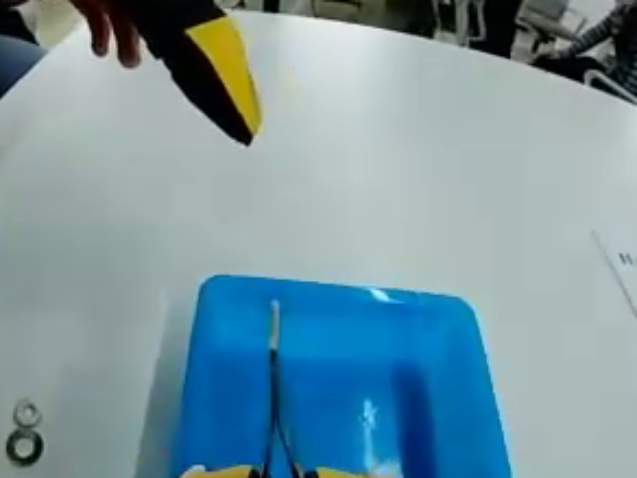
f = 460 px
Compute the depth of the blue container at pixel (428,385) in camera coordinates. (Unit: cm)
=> The camera is 21.8 centimeters from the blue container at pixel (428,385).
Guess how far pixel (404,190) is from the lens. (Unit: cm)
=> Approximately 35.5 centimeters.
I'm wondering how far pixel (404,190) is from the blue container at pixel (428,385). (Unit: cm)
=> Around 17.6 centimeters.
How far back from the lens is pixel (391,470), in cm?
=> 19.0 centimeters from the camera.
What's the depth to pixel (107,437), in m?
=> About 0.178 meters from the camera.
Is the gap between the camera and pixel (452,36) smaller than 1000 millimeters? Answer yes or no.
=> No.
